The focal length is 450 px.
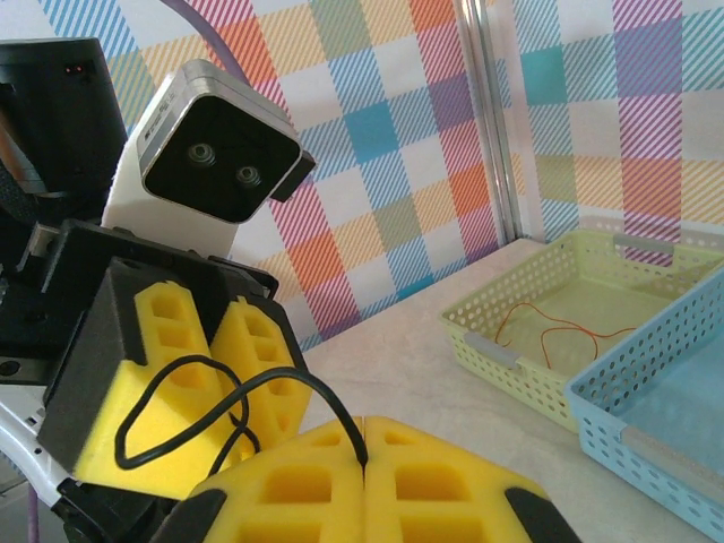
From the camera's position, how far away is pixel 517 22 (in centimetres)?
73.2

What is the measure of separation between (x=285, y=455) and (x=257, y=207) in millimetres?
113

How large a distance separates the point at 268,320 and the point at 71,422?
0.069 meters

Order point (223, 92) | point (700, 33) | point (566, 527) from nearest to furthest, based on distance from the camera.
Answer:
point (566, 527) → point (223, 92) → point (700, 33)

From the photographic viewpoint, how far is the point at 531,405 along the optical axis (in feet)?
1.644

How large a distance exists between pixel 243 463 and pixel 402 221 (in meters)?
0.798

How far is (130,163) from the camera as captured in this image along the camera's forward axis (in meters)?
0.156

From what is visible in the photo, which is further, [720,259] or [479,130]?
[479,130]

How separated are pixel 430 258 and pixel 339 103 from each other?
1.146 ft

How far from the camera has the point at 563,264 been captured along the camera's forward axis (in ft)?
2.234

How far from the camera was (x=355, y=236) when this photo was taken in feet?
2.685

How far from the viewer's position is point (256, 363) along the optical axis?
0.142 meters

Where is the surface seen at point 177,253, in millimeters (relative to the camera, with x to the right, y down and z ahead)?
(-64, -7, 159)

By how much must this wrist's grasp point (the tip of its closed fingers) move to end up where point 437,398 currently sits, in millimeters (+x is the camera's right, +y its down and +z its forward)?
(101, 125, 473)

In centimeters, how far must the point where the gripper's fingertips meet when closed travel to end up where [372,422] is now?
0.9

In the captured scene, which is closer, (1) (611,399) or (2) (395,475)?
(2) (395,475)

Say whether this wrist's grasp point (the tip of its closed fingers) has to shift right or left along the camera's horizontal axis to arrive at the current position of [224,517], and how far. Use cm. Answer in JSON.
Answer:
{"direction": "left", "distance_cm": 1.9}

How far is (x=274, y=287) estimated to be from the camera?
20.8 cm

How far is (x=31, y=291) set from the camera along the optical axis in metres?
0.139

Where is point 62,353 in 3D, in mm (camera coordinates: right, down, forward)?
(-100, 27, 149)

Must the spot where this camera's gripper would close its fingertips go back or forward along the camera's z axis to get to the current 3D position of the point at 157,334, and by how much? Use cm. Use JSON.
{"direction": "forward", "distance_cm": 2.9}

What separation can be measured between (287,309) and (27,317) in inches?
26.10

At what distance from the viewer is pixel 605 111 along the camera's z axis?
661 millimetres

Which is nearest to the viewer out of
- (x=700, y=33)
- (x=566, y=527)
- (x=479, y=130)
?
(x=566, y=527)

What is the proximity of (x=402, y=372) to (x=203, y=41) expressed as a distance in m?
0.556

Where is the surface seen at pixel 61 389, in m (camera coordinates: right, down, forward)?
(-0.086, 0.034, 0.128)

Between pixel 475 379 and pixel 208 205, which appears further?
pixel 475 379
